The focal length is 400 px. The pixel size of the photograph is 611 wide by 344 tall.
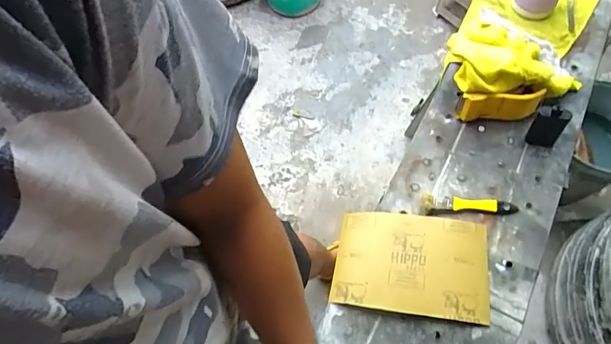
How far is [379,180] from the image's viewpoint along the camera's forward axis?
1352 mm

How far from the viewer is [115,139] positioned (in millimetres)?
194

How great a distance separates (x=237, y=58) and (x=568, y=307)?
1098 mm

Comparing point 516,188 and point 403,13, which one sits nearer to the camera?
point 516,188

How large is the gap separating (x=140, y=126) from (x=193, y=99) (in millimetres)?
35

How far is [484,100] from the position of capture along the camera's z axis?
0.620 metres

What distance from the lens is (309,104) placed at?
1.506 meters

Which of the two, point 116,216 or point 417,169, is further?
point 417,169

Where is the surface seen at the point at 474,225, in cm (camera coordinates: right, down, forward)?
(25.7, 8.0, 59.3)

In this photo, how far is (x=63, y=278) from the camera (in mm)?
186

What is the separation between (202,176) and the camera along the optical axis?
10.46 inches

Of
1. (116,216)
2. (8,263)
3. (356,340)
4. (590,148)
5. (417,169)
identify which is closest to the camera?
(8,263)

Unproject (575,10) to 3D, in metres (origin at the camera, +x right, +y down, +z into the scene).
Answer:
(0.540, -0.322, 0.732)

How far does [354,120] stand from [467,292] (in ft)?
3.167

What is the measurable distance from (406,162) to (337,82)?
0.935m

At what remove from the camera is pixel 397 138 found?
1.418 metres

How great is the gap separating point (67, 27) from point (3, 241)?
0.260 feet

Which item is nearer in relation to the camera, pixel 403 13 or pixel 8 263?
pixel 8 263

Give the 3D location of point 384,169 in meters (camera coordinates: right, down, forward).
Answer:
(0.274, -0.010, 1.366)

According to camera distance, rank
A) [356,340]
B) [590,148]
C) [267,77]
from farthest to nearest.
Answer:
[267,77]
[590,148]
[356,340]

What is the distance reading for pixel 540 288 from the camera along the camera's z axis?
1.119 m

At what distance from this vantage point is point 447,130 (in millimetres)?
672

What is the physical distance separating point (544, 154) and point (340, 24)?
4.017 ft
